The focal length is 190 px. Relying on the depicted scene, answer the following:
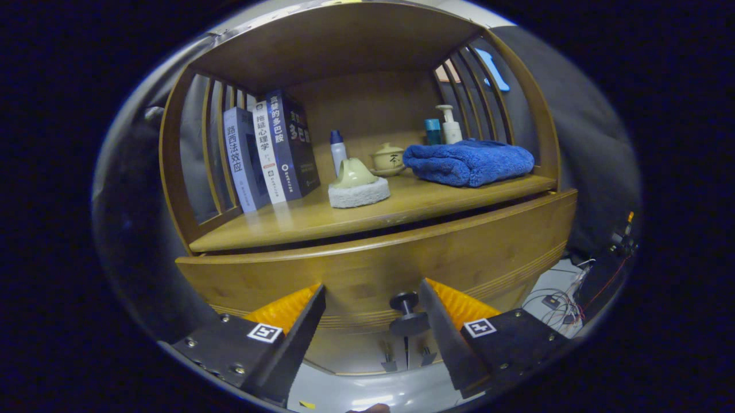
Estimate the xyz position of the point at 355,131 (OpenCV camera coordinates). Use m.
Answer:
(-0.046, -0.256, 0.463)

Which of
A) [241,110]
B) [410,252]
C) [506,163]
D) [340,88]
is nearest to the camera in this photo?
[410,252]

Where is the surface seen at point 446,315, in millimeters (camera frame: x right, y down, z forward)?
(41, 64, 83)

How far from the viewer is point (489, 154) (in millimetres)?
192

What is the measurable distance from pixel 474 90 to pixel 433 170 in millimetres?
303

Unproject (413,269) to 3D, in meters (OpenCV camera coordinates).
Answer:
(0.032, 0.050, 0.139)

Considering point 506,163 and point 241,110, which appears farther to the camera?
point 241,110

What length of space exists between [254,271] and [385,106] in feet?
1.732

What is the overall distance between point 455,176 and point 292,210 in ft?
0.758

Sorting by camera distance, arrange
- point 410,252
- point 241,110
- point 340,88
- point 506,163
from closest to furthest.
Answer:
point 410,252, point 506,163, point 241,110, point 340,88

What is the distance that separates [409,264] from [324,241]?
83 millimetres

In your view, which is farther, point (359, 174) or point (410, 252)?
point (359, 174)

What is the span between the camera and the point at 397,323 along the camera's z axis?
0.384ft

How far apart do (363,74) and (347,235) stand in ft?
1.768

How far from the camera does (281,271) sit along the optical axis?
0.444 ft

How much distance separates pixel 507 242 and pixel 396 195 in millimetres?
148

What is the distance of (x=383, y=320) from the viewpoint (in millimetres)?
148

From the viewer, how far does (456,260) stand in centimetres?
14.0

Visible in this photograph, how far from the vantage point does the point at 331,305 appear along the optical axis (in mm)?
143

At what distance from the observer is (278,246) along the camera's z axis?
173mm

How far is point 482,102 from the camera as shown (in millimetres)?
280

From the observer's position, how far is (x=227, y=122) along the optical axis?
248mm
